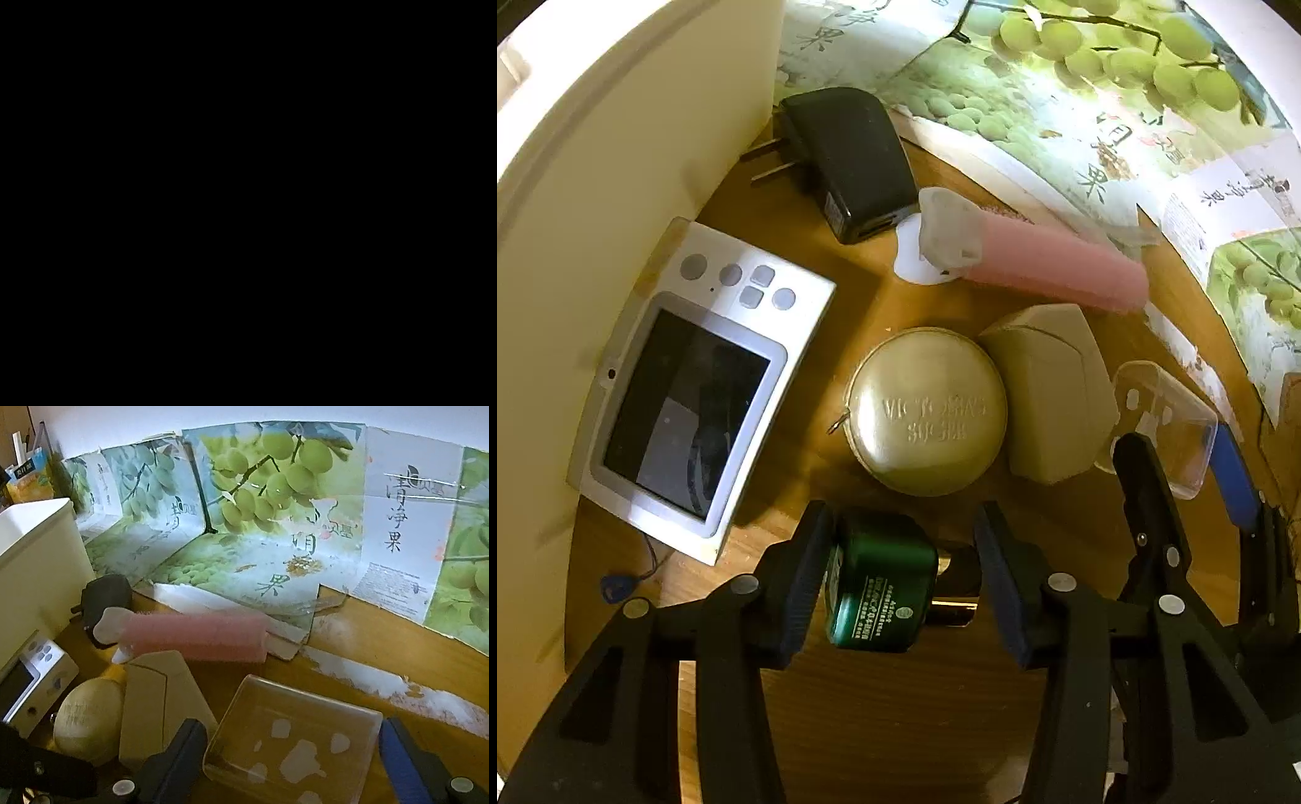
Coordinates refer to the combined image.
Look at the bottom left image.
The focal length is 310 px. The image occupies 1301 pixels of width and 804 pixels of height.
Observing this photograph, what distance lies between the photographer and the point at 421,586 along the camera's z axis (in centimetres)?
19.1

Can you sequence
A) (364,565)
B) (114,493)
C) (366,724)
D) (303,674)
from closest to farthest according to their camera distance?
(366,724) → (303,674) → (364,565) → (114,493)

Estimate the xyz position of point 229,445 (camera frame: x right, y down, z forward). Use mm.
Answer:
(-16, -125, 224)

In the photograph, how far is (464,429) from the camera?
116mm

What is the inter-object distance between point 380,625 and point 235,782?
12.3cm

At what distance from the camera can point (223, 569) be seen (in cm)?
24.4

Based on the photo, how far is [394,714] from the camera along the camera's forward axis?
0.436 feet

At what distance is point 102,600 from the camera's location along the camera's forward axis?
0.207 m

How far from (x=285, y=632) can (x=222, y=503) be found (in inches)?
5.70

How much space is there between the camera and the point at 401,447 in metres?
0.148

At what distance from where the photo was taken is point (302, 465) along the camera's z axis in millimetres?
199

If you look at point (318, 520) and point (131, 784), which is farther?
point (318, 520)

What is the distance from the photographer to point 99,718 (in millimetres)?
143

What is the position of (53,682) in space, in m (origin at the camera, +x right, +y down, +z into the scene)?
(-0.124, 0.044, 0.168)

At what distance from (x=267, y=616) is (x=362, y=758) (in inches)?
4.20

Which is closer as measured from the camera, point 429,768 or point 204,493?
point 429,768

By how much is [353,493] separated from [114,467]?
28.6 centimetres
